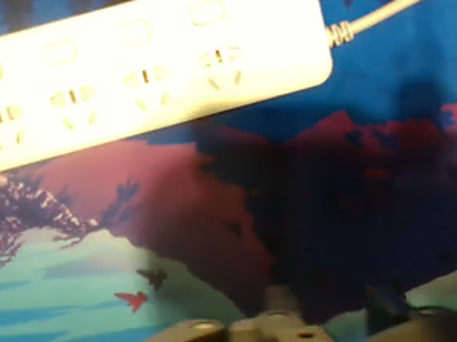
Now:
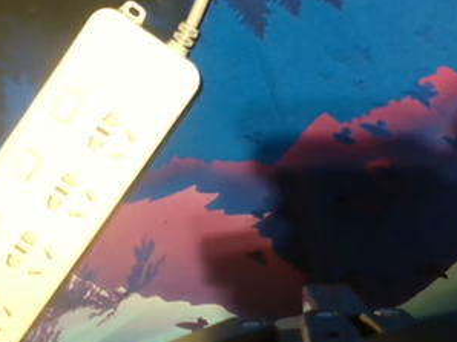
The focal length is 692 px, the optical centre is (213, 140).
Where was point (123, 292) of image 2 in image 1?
[94, 225]
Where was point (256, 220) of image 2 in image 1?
[244, 193]
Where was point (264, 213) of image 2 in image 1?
[254, 189]
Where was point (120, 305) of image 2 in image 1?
[86, 237]
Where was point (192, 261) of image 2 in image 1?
[170, 214]
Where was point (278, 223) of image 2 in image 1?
[264, 202]
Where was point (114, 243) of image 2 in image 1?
[100, 174]
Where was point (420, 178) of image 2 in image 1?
[412, 199]
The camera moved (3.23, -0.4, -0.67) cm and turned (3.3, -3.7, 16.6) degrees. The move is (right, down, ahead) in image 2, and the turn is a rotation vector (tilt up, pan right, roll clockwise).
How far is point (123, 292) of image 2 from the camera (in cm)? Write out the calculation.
Match in image 1: (94, 225)
Lens distortion: small
Corrected for the turn = (94, 225) rotated by (-3.3, 3.7, -16.6) degrees = (173, 289)
Disparity in x = 173 - 123 = 50 px
Pixels from centre = 173 - 213 = -40 px
Depth = (focal length * move right - pixels from centre * move ahead) / disparity = (692 * 3.23 - (-40) * (-0.67)) / 50 = (2235.16 - 26.8) / 50 = 2208.36 / 50 = 44.2 cm
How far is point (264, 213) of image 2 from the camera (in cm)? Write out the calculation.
Match in image 1: (254, 189)
Lens distortion: small
Corrected for the turn = (254, 189) rotated by (-3.3, 3.7, -16.6) degrees = (317, 209)
Disparity in x = 317 - 264 = 53 px
Pixels from centre = 317 - 213 = 104 px
Depth = (focal length * move right - pixels from centre * move ahead) / disparity = (692 * 3.23 - 104 * (-0.67)) / 53 = (2235.16 - (-69.68)) / 53 = 2304.84 / 53 = 43.5 cm
